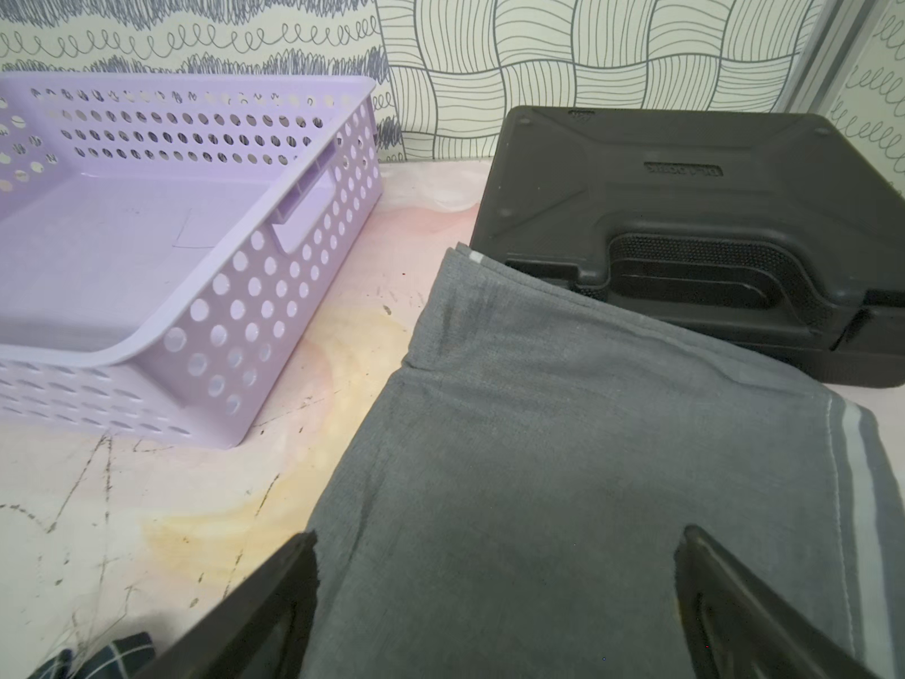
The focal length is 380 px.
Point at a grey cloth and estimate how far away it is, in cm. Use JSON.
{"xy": [541, 440], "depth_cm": 19.0}
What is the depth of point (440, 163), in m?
0.377
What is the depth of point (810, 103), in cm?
34.5
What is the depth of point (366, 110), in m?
0.291
